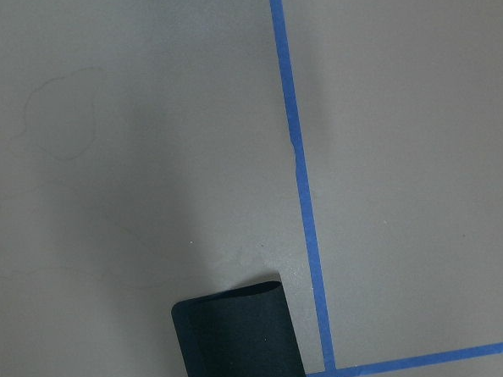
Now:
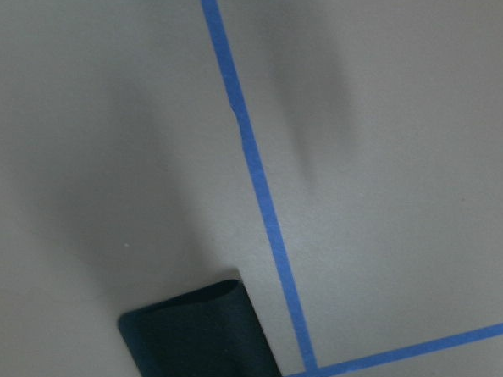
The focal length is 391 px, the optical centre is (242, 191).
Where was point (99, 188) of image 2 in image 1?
[177, 193]
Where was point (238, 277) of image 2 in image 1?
[279, 280]
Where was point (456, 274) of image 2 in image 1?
[456, 297]
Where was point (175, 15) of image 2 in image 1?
[259, 69]
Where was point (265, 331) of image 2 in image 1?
[294, 331]
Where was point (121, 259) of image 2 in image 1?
[184, 254]
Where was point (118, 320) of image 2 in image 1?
[172, 307]
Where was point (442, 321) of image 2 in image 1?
[442, 337]
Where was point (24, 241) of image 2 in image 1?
[106, 230]
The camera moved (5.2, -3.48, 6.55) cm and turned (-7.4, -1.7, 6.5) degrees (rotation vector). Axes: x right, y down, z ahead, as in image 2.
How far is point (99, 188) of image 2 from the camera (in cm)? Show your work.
Match in image 1: (177, 193)
Lens distortion: small
Without the rotation = (177, 193) rotated by (7.4, 1.7, -6.5) degrees = (186, 149)
Shift in x = 186 - 99 = 87 px
Pixels from centre = 186 - 242 = -56 px
Depth = (focal length · move right - pixels from centre · move ahead) / shift = (391 · 5.2 - (-56) · 6.55) / 87 = (2033.2 - (-366.8)) / 87 = 2400 / 87 = 27.6 cm
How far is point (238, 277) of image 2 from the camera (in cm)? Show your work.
Match in image 1: (279, 280)
Lens distortion: small
Without the rotation = (279, 280) rotated by (7.4, 1.7, -6.5) degrees = (297, 223)
Shift in x = 297 - 238 = 59 px
Pixels from centre = 297 - 242 = 55 px
Depth = (focal length · move right - pixels from centre · move ahead) / shift = (391 · 5.2 - 55 · 6.55) / 59 = (2033.2 - 360.25) / 59 = 1672.95 / 59 = 28.4 cm
